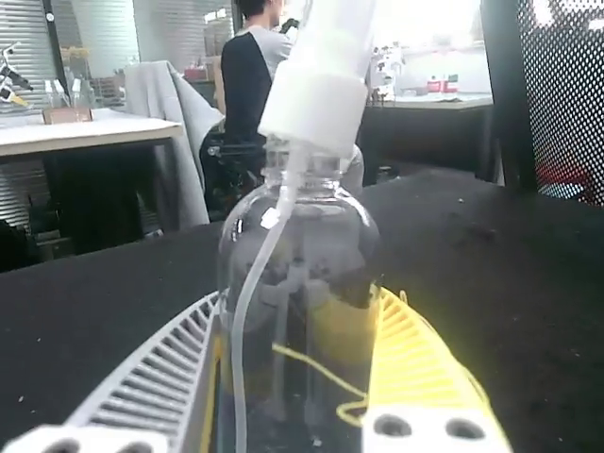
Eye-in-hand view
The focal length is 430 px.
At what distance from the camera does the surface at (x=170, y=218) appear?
It's about 148.5 centimeters away.
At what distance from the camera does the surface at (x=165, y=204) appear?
It's about 147.4 centimeters away.
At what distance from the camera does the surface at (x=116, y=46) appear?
It's about 216.3 centimeters away.
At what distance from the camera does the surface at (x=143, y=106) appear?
It's about 146.7 centimeters away.
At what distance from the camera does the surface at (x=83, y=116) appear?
It's about 141.8 centimeters away.
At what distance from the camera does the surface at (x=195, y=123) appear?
It's about 148.9 centimeters away.
